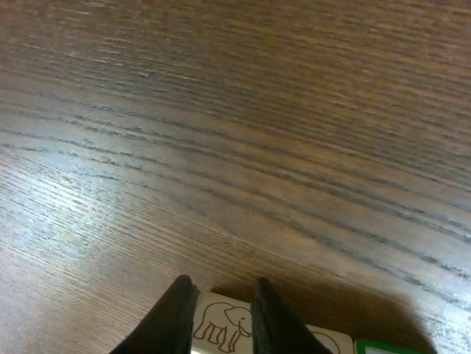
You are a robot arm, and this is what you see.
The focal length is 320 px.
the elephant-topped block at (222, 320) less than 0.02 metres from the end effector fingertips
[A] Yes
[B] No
B
